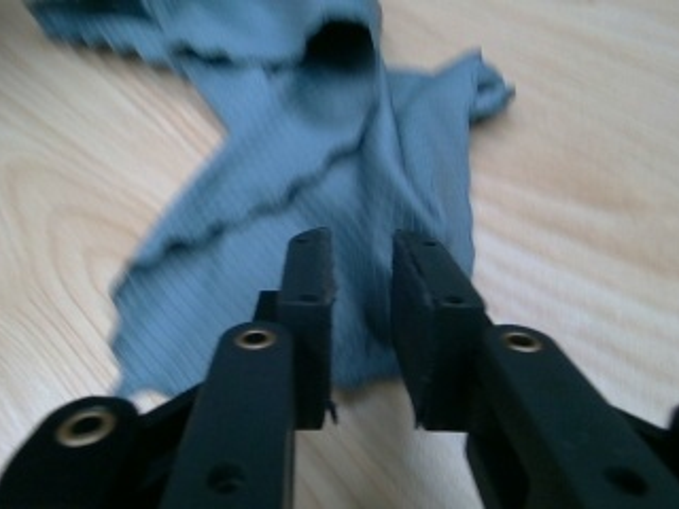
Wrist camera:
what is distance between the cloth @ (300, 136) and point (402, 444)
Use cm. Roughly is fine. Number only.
9

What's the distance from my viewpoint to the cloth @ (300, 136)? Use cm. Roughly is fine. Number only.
14

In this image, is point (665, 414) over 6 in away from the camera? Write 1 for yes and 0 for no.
0

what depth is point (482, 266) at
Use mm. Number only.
129

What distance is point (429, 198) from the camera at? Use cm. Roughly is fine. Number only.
11

